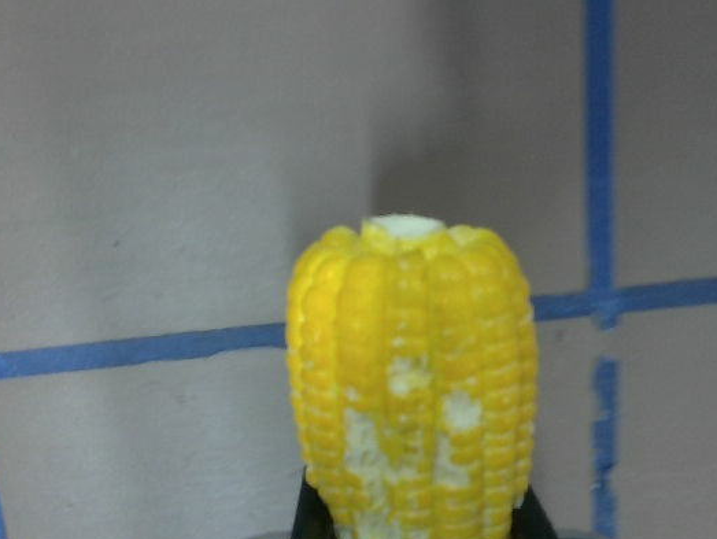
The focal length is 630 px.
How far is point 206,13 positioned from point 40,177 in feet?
0.281

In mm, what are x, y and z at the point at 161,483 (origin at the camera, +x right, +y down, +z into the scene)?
(-80, 87, 258)

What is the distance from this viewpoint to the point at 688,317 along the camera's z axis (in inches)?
9.90

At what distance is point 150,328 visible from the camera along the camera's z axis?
0.806 feet

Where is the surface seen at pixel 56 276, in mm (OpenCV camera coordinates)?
(-114, 3, 241)

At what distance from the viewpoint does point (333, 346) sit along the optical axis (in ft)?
0.387

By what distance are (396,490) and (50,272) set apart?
0.179m

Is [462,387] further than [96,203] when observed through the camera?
No

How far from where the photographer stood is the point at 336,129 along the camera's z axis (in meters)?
0.233

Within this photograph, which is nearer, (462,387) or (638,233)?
(462,387)

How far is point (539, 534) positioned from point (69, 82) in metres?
0.211

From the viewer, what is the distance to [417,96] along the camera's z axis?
0.232 meters

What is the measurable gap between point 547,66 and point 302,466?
182mm

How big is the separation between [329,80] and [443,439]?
15.3 centimetres

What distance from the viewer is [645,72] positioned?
0.233m

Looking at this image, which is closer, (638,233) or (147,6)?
(147,6)

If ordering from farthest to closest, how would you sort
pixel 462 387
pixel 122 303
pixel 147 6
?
pixel 122 303 > pixel 147 6 > pixel 462 387

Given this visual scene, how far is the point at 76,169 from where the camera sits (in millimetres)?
234

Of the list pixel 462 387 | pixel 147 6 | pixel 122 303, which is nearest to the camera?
pixel 462 387

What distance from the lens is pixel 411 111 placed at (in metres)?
0.233

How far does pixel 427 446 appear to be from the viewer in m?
0.117

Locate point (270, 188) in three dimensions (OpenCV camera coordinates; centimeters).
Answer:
(-3.3, -3.0, 23.7)

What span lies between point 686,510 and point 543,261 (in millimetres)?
129
